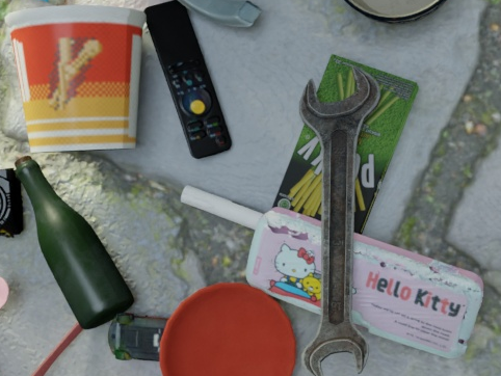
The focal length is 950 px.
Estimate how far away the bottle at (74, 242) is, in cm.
88.9
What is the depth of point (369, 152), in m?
0.833
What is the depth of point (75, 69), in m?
0.803
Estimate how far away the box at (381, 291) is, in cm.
81.2
